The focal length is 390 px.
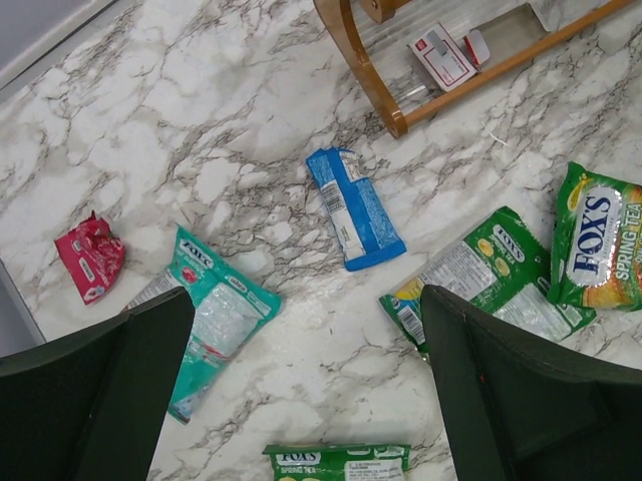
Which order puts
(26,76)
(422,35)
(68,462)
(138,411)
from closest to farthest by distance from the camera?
(68,462) < (138,411) < (422,35) < (26,76)

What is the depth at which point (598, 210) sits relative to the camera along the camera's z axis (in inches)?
14.37

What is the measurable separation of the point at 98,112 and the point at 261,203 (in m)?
0.235

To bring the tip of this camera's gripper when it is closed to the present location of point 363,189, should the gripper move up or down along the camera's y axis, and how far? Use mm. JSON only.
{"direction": "up", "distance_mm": 74}

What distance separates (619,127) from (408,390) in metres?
0.340

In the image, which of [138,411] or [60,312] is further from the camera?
[60,312]

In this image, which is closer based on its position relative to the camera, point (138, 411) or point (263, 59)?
point (138, 411)

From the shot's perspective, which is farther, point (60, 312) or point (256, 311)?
point (60, 312)

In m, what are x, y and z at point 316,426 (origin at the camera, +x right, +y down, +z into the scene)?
(-0.008, 0.183, 0.397)

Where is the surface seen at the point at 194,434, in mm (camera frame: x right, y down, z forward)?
(-137, 199, 411)

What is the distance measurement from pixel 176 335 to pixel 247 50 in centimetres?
41.2

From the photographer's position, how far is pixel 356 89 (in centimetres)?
43.0

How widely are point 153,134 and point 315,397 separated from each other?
0.345 m

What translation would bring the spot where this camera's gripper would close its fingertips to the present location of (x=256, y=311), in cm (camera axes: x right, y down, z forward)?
(-6.2, 4.7, 24.7)

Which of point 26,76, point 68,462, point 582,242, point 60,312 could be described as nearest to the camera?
point 68,462

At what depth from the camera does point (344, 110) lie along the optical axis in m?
0.430

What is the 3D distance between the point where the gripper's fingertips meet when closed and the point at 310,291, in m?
0.265

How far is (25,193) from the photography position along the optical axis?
46.6cm

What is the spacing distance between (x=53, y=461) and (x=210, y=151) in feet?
1.332

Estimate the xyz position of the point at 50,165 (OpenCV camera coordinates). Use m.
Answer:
(-0.329, -0.096, 0.467)

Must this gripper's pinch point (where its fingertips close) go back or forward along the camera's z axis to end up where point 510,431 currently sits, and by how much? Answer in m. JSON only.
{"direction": "back", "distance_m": 0.068}

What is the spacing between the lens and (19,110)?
18.94 inches

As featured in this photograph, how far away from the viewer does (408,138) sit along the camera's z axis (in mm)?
418

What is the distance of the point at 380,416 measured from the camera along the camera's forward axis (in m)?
0.391

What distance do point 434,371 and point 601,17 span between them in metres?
0.439

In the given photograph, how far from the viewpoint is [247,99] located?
0.445 metres

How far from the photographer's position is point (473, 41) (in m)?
0.398
